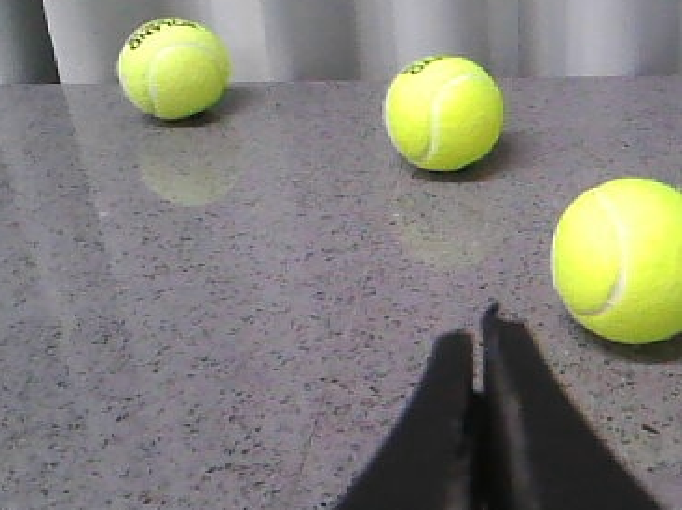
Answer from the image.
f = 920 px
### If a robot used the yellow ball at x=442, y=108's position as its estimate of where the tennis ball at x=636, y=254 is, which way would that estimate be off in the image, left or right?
Left.

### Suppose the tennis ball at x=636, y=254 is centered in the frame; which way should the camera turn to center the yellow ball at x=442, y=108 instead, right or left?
Left.

